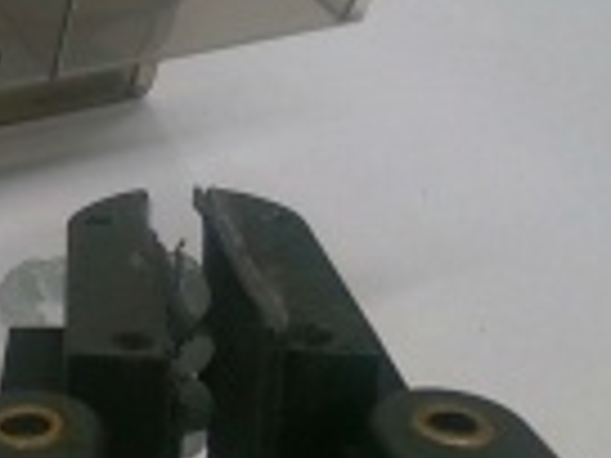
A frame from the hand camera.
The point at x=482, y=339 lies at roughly 26.8 centimetres from the camera.
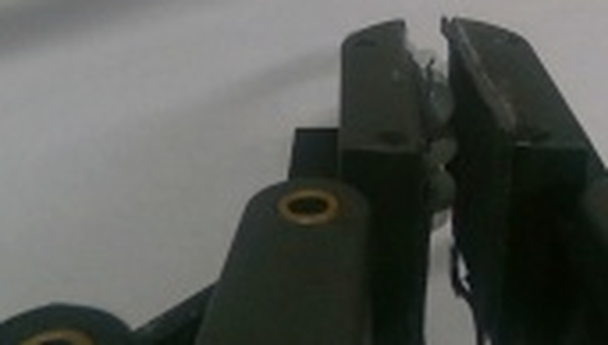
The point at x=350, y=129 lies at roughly 8.4 centimetres from the camera.
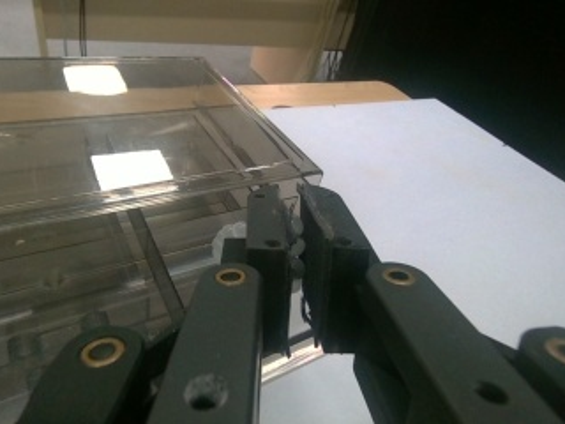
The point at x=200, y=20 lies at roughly 138.1 centimetres from the camera.
